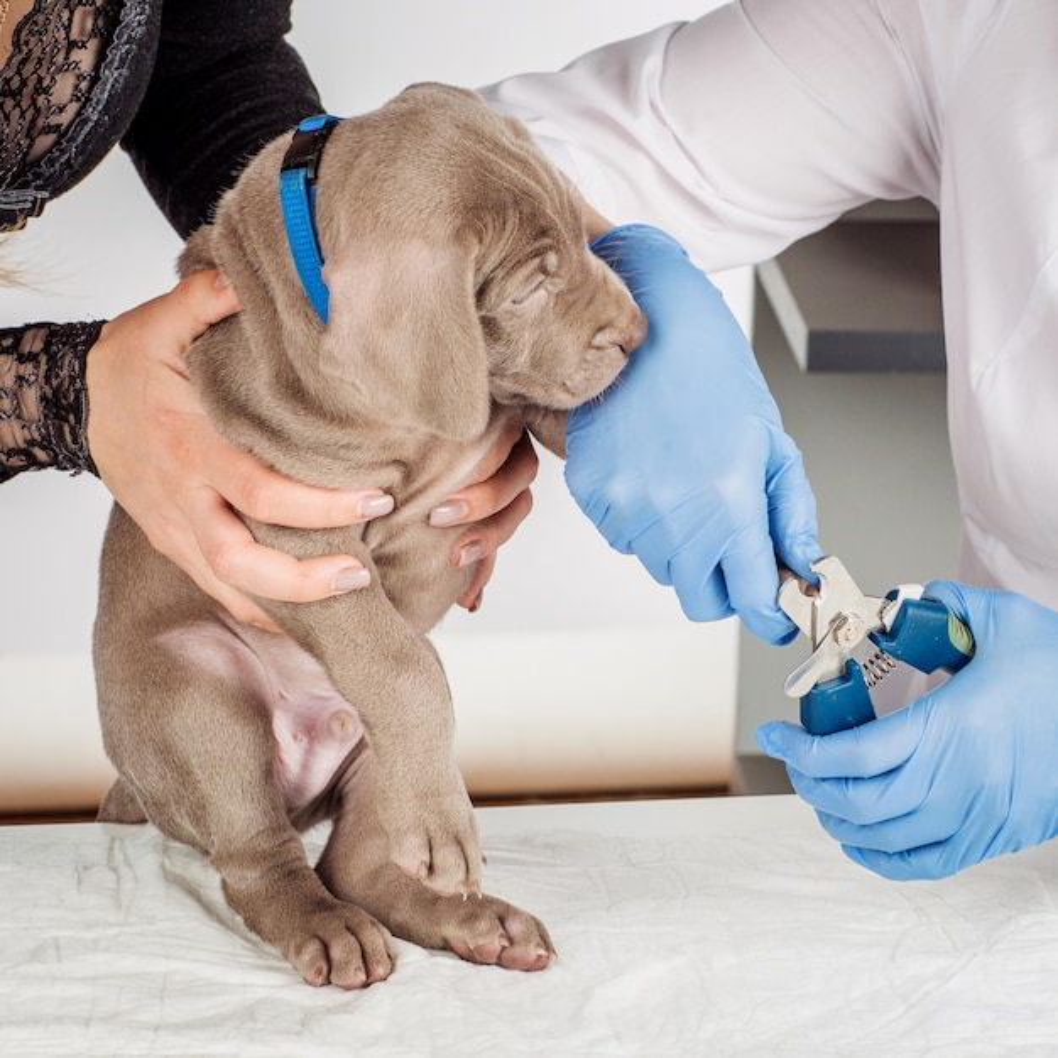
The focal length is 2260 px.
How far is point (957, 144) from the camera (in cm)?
104.8
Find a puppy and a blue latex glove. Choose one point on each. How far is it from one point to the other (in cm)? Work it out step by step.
Puppy: pixel (392, 423), depth ≈ 92.8 cm
Blue latex glove: pixel (692, 448), depth ≈ 94.7 cm
Gap across the image ≈ 12.5 cm
Depth gap = 94.7 - 92.8 = 1.9 cm
Straight-line distance = √(gap across the image² + depth gap²) = √(12.5² + 1.9²) = 12.6 cm
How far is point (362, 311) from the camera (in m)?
0.86
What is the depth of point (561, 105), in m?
1.11
